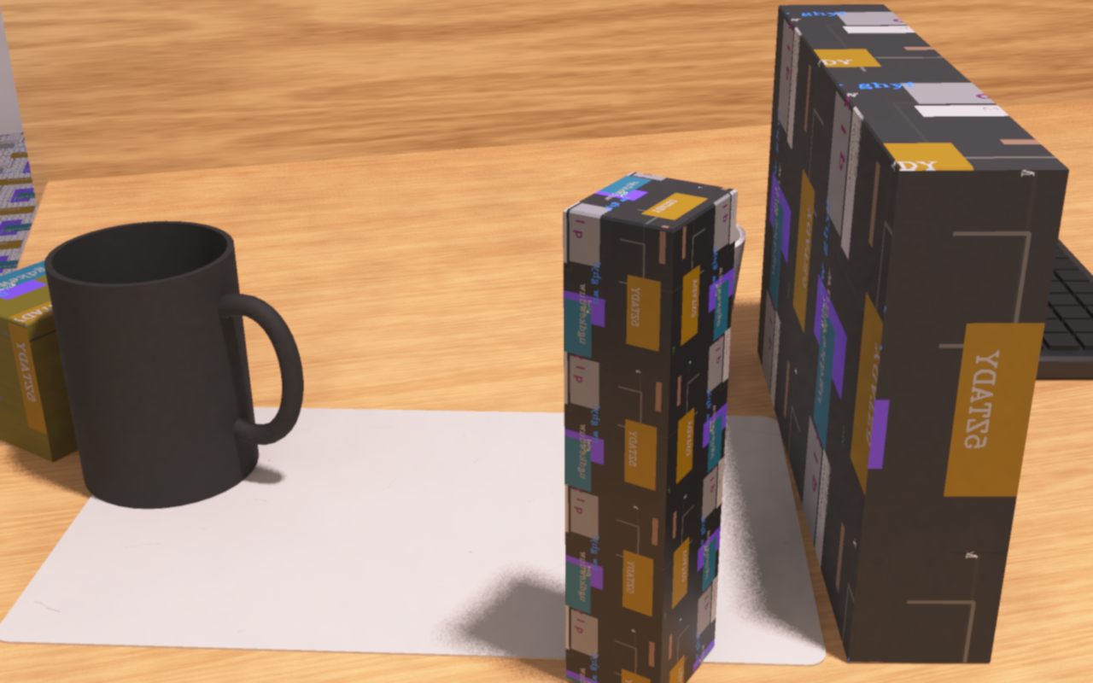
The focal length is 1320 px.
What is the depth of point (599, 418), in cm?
44.1
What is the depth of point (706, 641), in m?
0.50
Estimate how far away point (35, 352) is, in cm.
62.7
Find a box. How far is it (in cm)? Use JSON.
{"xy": [645, 424], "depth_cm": 43.2}
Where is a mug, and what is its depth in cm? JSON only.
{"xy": [163, 362], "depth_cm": 58.0}
